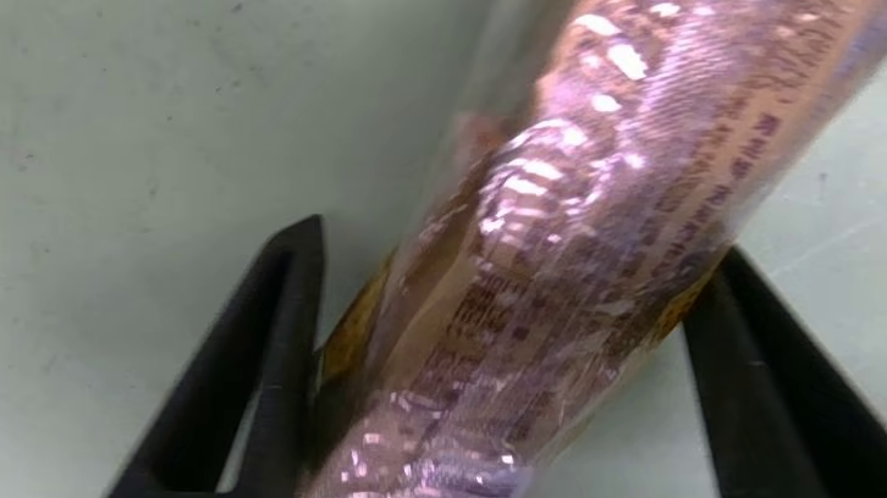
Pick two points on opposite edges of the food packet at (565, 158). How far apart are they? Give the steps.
True size: about 3.9 cm
Opposite edges: (465, 86), (714, 266)
Apparent size = sqrt((714 - 465)^2 + (266 - 86)^2) = 307 px
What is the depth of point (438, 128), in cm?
12.3
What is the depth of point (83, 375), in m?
0.14
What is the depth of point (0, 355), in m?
0.14
